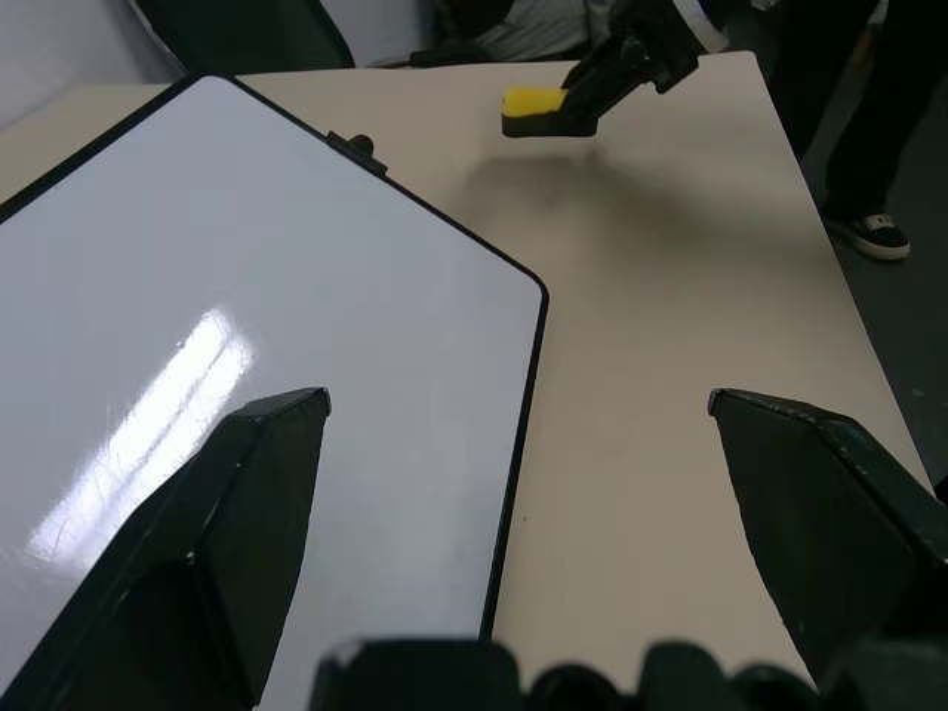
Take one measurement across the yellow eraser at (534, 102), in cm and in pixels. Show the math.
True size ≈ 4.3 cm
Edge pixels: (504, 102), (562, 102)
Size in pixels = 562 - 504 = 58 px
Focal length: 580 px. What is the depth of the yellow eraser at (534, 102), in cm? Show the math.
Depth = focal length × true size / size in pixels = 580 × 4.3 / 58 = 43.0 cm
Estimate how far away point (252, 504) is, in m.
0.069
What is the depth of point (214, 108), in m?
0.283
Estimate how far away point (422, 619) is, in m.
0.196
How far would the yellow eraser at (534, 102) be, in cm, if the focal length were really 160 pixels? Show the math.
Depth = focal length × true size / size in pixels = 160 × 4.3 / 58 = 11.9 cm
